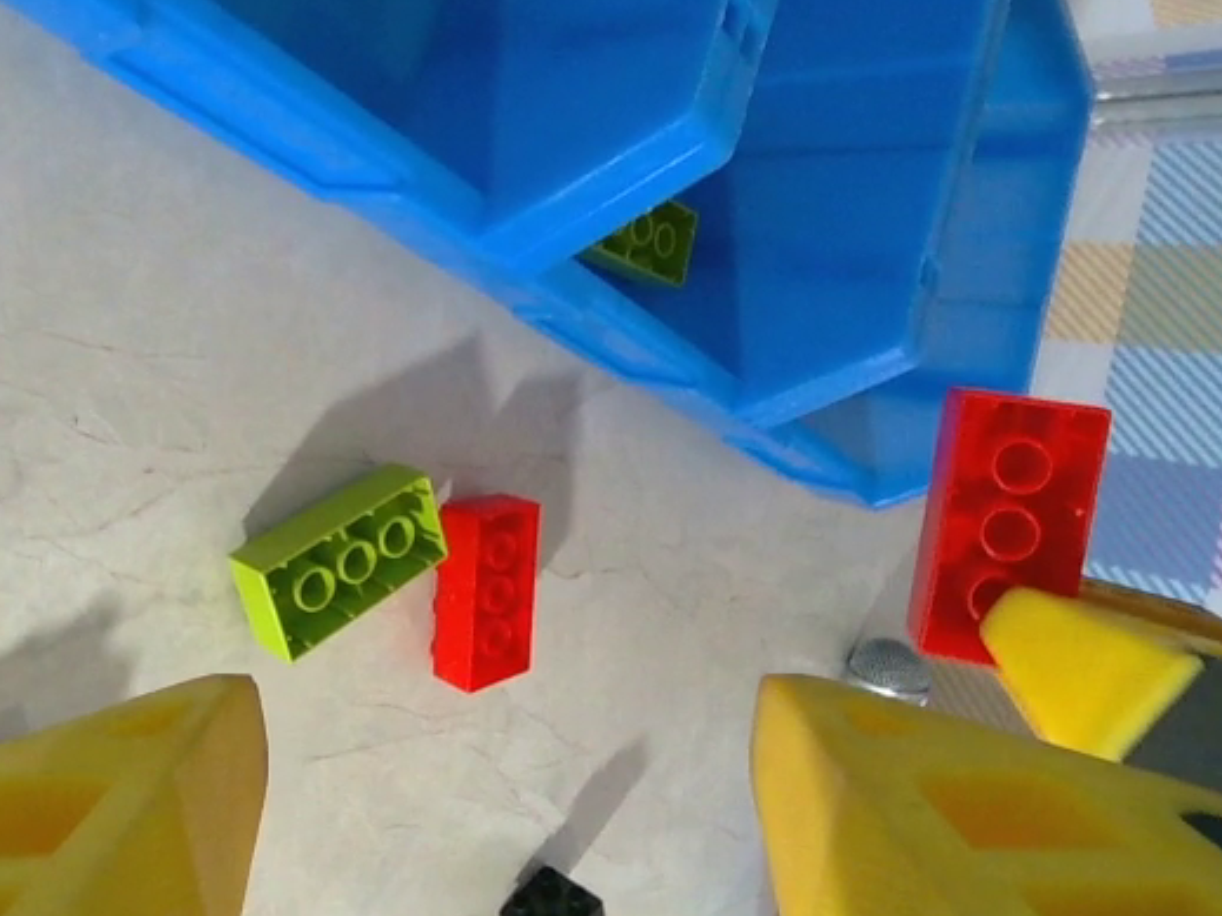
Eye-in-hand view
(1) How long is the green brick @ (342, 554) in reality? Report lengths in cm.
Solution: 6.7 cm
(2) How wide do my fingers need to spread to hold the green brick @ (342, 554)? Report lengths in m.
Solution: 0.036 m
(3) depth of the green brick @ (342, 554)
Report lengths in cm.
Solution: 27.6 cm
